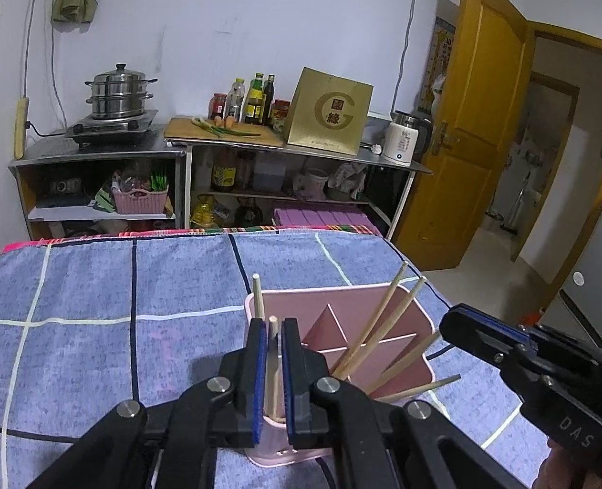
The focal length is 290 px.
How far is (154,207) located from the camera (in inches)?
40.40

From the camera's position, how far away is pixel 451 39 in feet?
4.43

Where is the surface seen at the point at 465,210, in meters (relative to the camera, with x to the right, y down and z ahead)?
(1.101, -0.227, 1.731)

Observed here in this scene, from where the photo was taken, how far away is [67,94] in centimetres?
96.1

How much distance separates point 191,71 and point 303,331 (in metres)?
1.39

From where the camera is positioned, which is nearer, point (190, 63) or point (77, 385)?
point (77, 385)

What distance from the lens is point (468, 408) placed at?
29.6cm

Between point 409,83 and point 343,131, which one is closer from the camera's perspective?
point 343,131

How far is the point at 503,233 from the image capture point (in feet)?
10.38

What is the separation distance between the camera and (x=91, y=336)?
10.61 inches

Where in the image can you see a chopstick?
[273, 366]

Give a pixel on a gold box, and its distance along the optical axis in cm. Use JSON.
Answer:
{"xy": [330, 111], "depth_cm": 104.0}

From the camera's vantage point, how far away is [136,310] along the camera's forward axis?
0.32 m

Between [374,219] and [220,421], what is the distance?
1649 millimetres

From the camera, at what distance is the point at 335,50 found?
129.9 cm

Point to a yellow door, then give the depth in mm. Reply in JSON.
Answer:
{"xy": [471, 118], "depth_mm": 1320}

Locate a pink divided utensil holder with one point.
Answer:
(371,304)

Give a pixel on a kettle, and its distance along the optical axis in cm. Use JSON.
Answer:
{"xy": [404, 139], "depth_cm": 119.8}

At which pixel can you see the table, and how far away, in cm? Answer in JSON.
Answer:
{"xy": [89, 299], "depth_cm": 31.1}

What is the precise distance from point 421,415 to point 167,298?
1.187ft

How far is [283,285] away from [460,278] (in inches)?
77.73

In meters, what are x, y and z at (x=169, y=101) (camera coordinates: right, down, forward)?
(-0.629, -0.706, 1.206)

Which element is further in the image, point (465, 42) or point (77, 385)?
point (465, 42)
